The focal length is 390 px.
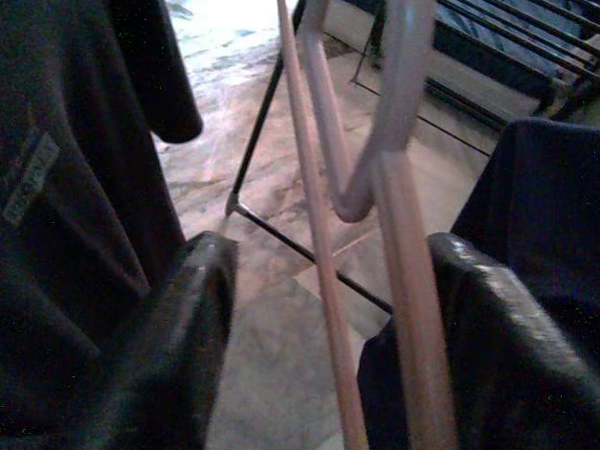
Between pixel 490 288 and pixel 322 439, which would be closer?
pixel 490 288

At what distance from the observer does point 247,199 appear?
968 mm

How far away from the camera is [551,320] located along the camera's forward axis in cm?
6.3

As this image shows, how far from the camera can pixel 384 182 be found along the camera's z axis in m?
0.07

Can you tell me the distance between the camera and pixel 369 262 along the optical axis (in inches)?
37.79

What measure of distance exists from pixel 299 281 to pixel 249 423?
0.31 meters

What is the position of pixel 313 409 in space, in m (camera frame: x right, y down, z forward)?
(0.027, 0.361, 0.763)

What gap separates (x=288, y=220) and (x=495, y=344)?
905 mm

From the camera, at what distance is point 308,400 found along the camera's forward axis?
0.77 m

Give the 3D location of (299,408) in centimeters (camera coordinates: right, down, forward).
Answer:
(-0.2, 35.6, 75.8)

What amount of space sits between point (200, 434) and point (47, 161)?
25.5cm

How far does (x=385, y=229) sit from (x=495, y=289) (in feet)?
0.07

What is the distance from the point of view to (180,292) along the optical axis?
68 millimetres

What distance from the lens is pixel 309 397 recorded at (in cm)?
77.3

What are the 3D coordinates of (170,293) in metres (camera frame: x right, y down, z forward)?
(-0.022, 0.012, 0.068)

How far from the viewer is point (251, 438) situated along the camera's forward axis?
0.71m

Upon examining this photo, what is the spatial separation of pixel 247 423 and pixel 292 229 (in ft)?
1.43

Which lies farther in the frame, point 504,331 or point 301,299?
point 301,299

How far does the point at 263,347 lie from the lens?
80.4 cm

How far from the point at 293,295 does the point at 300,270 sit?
6.3 cm

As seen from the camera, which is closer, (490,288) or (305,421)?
(490,288)
